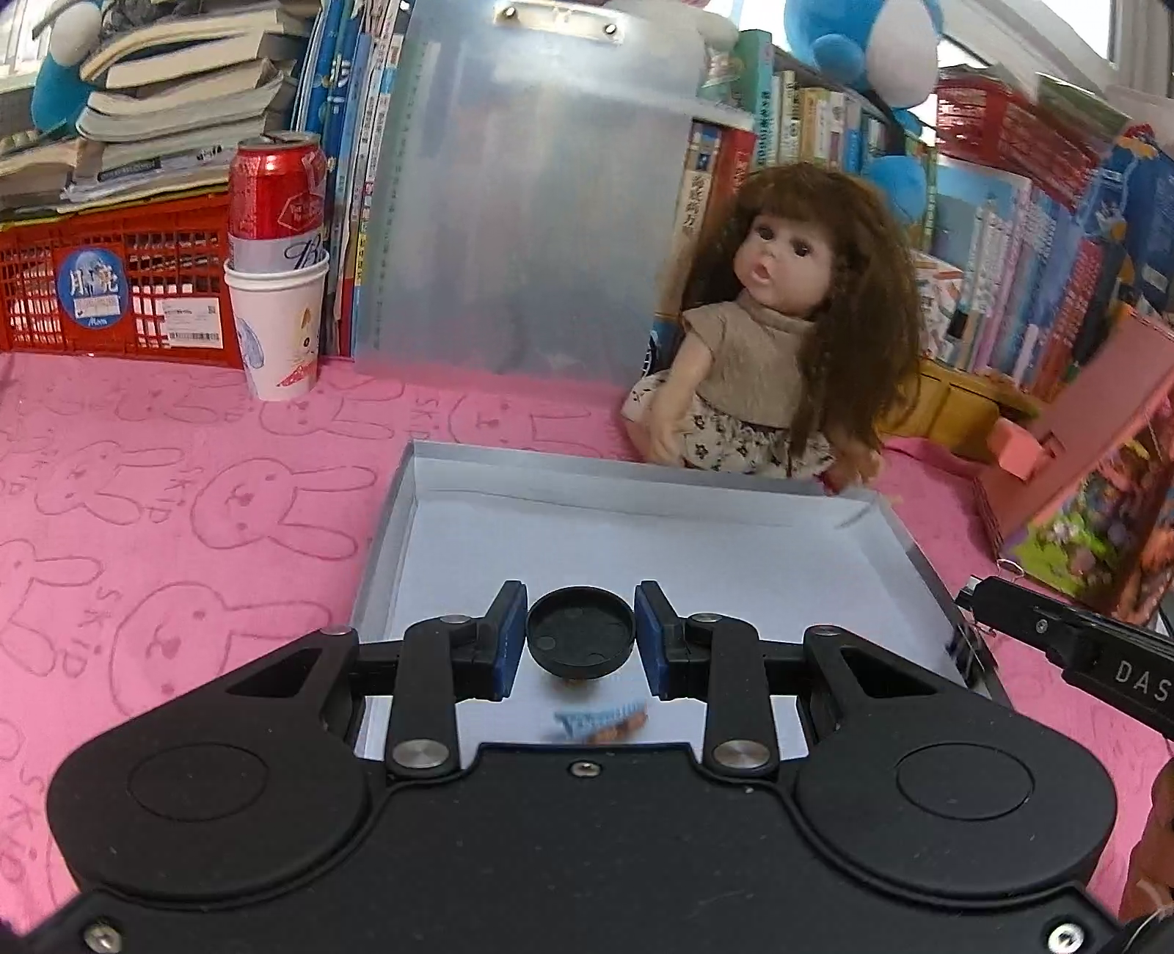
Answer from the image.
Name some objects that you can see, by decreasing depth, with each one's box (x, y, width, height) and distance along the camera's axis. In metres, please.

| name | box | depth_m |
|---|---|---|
| book | [827, 91, 19, 79] | 0.399 |
| book | [777, 70, 25, 94] | 0.394 |
| book | [703, 128, 53, 102] | 0.365 |
| book | [656, 121, 66, 197] | 0.362 |
| book | [733, 30, 43, 138] | 0.344 |
| doll with brown hair | [622, 163, 298, 327] | 0.337 |
| blue plush toy | [784, 0, 159, 222] | 0.332 |
| white paper cup | [225, 255, 104, 146] | 0.311 |
| white tray | [352, 443, 615, 322] | 0.283 |
| book | [302, 0, 47, 135] | 0.282 |
| red soda can | [228, 131, 99, 143] | 0.257 |

